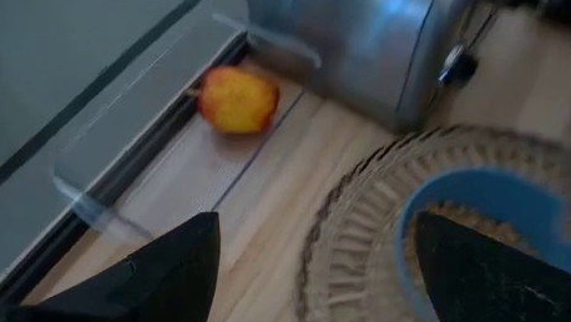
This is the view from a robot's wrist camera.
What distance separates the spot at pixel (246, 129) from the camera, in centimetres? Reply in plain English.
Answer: The distance from the camera to the spot at pixel (246, 129) is 43.6 centimetres.
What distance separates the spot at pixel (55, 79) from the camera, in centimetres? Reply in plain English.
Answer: The distance from the camera to the spot at pixel (55, 79) is 174.7 centimetres.
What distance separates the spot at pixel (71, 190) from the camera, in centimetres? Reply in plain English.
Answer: The distance from the camera to the spot at pixel (71, 190) is 33.7 centimetres.
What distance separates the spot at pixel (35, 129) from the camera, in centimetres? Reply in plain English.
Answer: The distance from the camera to the spot at pixel (35, 129) is 159.9 centimetres.
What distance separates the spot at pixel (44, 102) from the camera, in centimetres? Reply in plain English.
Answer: The distance from the camera to the spot at pixel (44, 102) is 167.1 centimetres.
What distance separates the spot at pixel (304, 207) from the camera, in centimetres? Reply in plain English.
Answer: The distance from the camera to the spot at pixel (304, 207) is 41.9 centimetres.
